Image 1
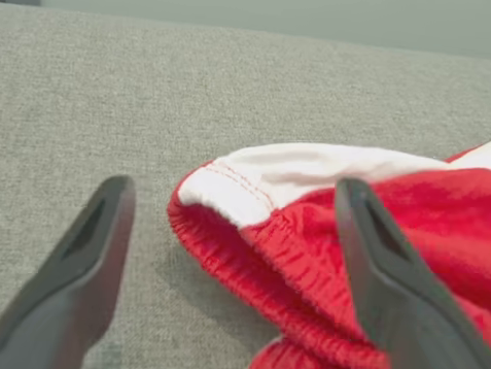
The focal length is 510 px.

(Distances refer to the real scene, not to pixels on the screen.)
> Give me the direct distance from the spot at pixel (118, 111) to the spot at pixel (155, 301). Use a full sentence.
Going straight from the spot at pixel (118, 111) to the spot at pixel (155, 301) covers 3.8 inches.
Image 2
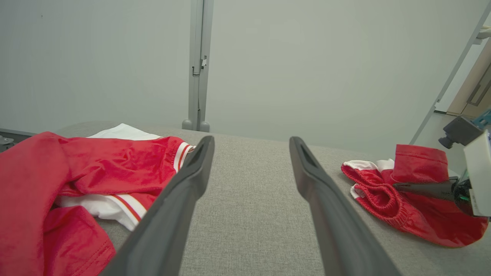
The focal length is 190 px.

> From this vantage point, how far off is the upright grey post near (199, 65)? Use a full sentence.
In this image, the depth of the upright grey post near (199, 65) is roughly 25.5 inches.
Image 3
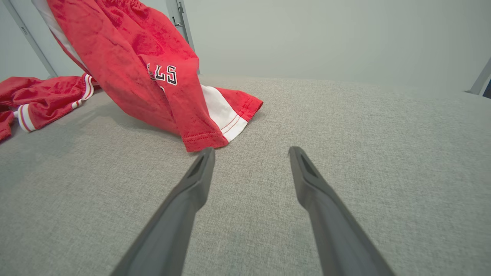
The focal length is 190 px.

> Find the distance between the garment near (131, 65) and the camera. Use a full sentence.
Looking through the camera, the garment near (131, 65) is about 8.0 inches away.
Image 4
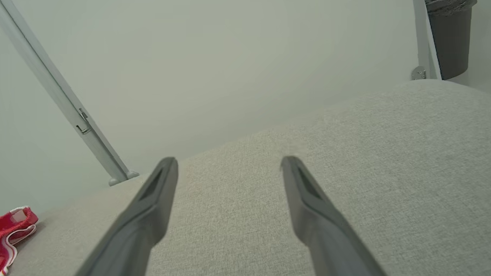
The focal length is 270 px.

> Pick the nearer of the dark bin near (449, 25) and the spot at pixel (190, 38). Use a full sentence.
Between the dark bin near (449, 25) and the spot at pixel (190, 38), the lens is nearest to the spot at pixel (190, 38).
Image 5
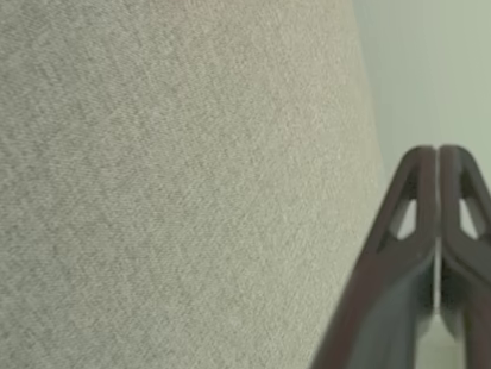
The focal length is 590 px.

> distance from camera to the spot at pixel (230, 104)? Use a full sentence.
The spot at pixel (230, 104) is at a depth of 9.5 inches.
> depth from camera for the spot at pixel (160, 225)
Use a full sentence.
Seen from the camera, the spot at pixel (160, 225) lies at a depth of 8.3 inches.
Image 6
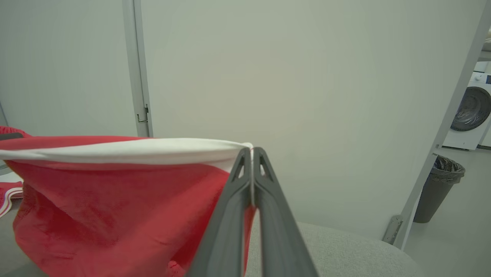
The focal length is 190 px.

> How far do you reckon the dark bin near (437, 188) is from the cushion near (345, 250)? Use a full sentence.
The distance of the dark bin near (437, 188) from the cushion near (345, 250) is about 34.7 inches.
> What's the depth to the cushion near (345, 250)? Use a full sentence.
Looking through the camera, the cushion near (345, 250) is about 13.0 inches away.
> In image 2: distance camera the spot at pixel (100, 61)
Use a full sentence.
Looking through the camera, the spot at pixel (100, 61) is about 24.2 inches away.
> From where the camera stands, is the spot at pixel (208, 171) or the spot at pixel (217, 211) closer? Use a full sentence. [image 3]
Comparing the spot at pixel (208, 171) and the spot at pixel (217, 211), the smaller distance from the camera belongs to the spot at pixel (208, 171).
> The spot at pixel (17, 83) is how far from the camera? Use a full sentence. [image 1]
The z-distance from the camera to the spot at pixel (17, 83) is 8.5 inches.
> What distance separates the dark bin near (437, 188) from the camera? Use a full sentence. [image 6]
The depth of the dark bin near (437, 188) is 32.9 inches.
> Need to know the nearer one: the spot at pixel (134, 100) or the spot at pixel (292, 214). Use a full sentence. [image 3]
Of the spot at pixel (134, 100) and the spot at pixel (292, 214), the camera is closer to the spot at pixel (292, 214).
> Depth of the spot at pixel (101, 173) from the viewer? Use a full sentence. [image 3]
The estimated depth of the spot at pixel (101, 173) from the camera is 7.8 inches.
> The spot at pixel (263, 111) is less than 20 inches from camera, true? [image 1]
Yes.
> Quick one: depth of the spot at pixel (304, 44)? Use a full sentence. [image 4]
The camera is separated from the spot at pixel (304, 44) by 28.0 inches.
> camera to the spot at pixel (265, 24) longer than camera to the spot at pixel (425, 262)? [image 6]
No.
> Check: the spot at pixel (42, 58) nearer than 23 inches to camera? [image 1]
Yes.
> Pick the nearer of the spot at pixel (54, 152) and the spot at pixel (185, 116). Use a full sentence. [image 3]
Weighing the spot at pixel (54, 152) against the spot at pixel (185, 116) for camera distance, the nearer is the spot at pixel (185, 116).
